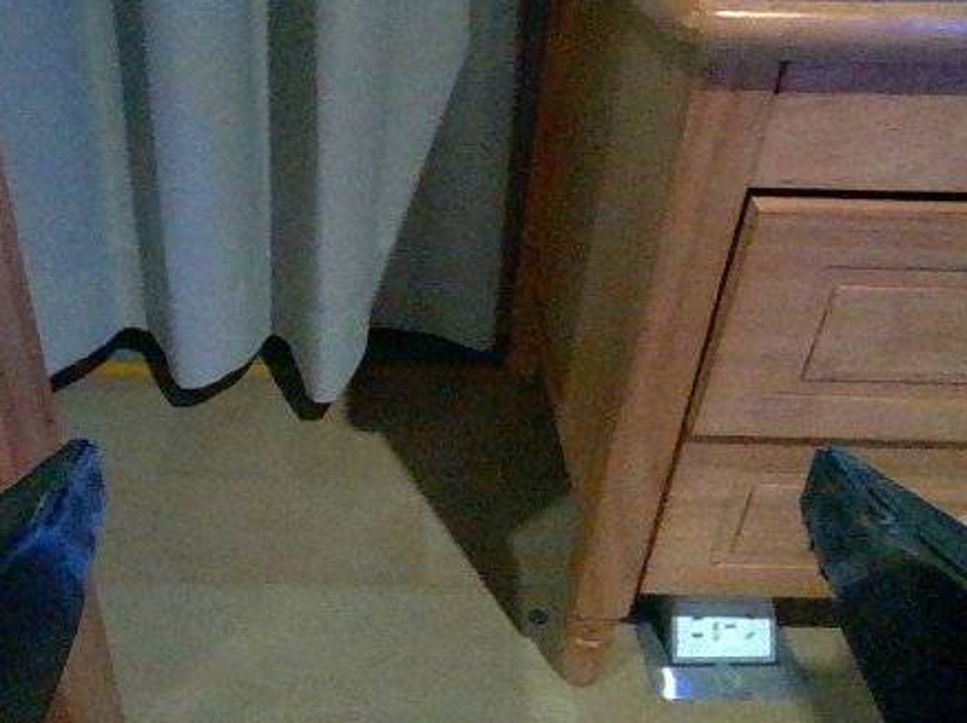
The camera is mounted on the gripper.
1. Which way is the drawer located at (906, 323) from the gripper, left or right?
A. right
B. left
A.
2. Along the approach direction, how far is the drawer located at (906, 323) past the fingertips?
A. 6 inches
B. 24 inches
C. 12 inches
D. 49 inches
C.
